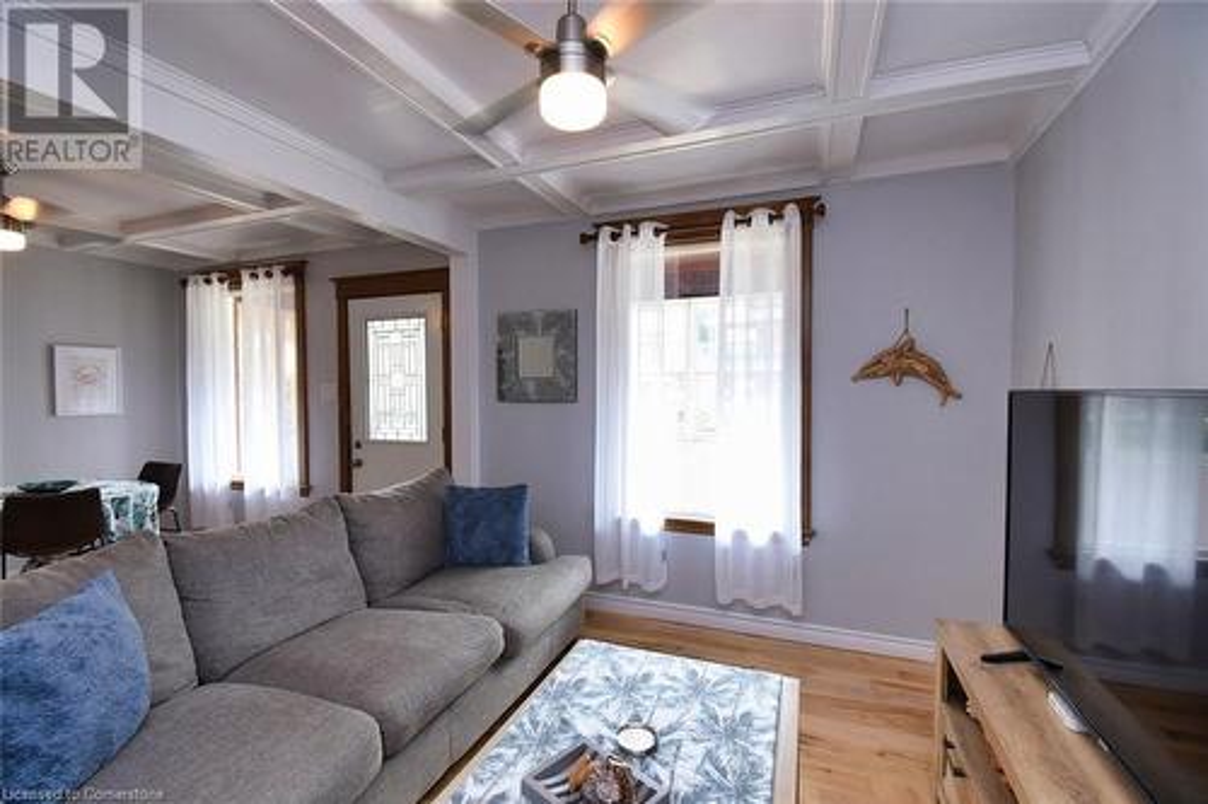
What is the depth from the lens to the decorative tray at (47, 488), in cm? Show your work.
Opposite edges: (16, 488), (76, 485)
Real size across the line of sight: about 34.7 cm
Size in the image = sqrt((76 - 16)^2 + (488 - 485)^2) = 60 px
Focal length: about 530 px
Distance = focal length * real size / size in the image = 530 * 34.7 / 60 = 306.5 cm
